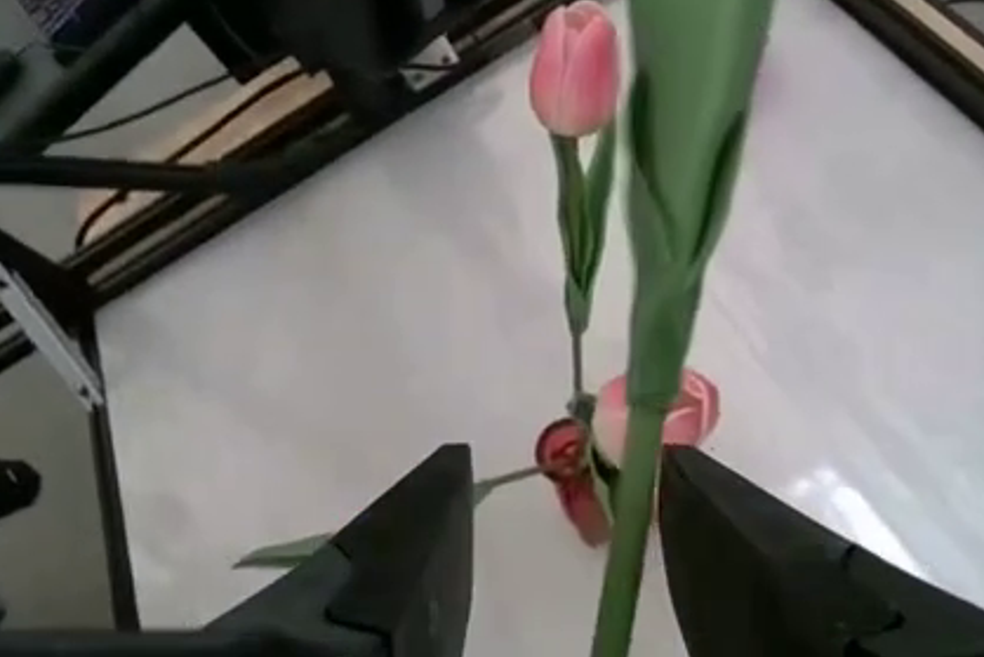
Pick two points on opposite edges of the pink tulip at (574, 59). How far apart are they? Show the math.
Physical span ≈ 4.5 cm
Endpoints: (574, 3), (574, 137)
Span in the image = 137 - 3 = 134 px
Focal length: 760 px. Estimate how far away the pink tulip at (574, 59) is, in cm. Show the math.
Depth = focal length * physical span / span in the image = 760 * 4.5 / 134 = 25.5 cm
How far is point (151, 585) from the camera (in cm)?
60.7
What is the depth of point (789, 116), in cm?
58.6
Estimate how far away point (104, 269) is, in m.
0.775
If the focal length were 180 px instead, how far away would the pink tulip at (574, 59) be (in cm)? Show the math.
Depth = focal length * physical span / span in the image = 180 * 4.5 / 134 = 6.0 cm
